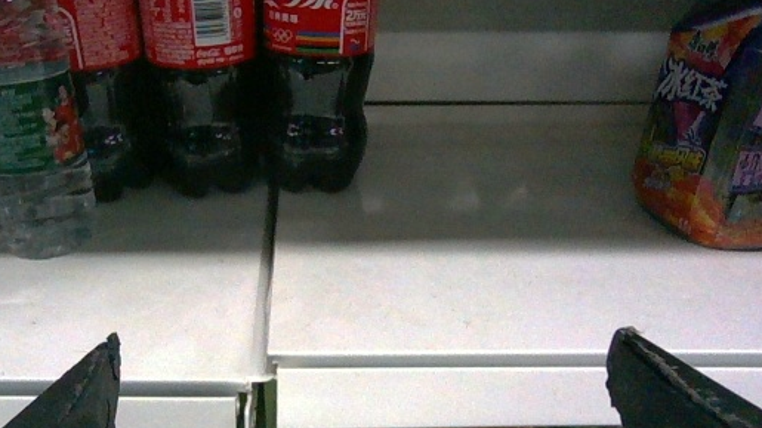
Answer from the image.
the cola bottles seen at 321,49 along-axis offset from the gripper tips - 31.4 cm
